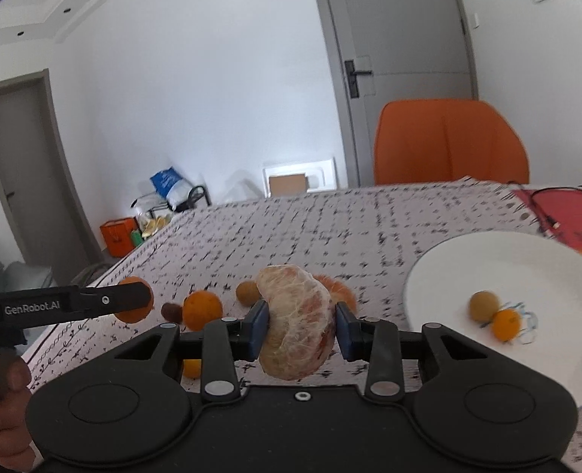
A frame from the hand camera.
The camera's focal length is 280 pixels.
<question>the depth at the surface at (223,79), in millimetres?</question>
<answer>Roughly 1584 mm.</answer>
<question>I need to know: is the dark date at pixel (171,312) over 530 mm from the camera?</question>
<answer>Nope</answer>
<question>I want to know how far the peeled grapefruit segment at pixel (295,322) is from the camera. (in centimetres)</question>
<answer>About 11.5 cm.</answer>
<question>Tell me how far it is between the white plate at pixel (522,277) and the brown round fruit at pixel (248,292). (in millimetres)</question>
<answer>My estimate is 276 mm.</answer>
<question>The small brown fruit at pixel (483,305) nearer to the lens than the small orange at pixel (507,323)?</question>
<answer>Nope</answer>
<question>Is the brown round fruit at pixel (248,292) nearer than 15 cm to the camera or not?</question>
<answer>Nope</answer>
